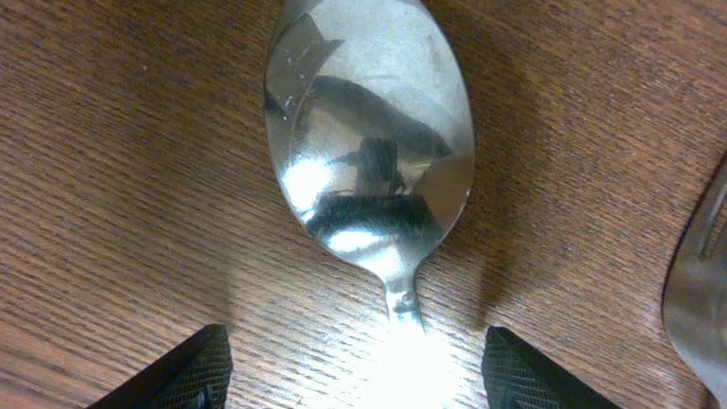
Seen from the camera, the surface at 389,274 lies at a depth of 3 inches.
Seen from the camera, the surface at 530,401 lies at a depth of 3 inches.
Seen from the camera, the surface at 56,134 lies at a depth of 4 inches.
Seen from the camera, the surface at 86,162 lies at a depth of 4 inches.
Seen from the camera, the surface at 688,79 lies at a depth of 4 inches.
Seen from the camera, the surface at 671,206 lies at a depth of 4 inches.
